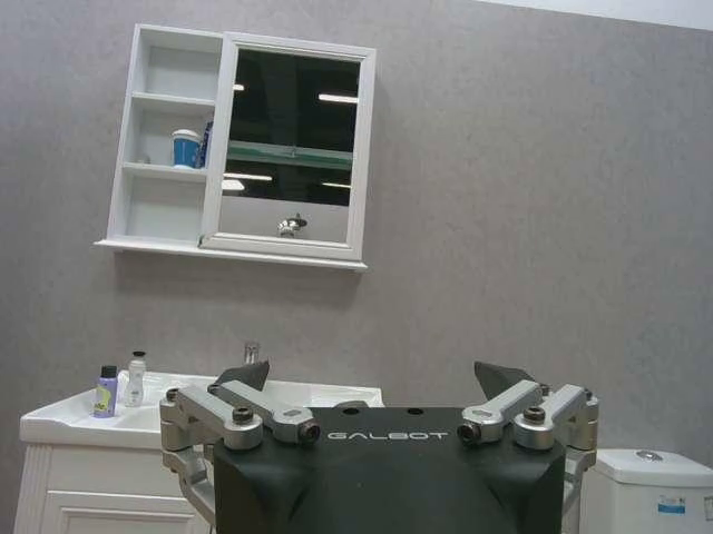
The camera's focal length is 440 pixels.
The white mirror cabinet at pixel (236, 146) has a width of 75 cm.
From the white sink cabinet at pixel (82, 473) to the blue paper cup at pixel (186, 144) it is 92 cm.
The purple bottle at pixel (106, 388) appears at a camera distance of 104 cm.
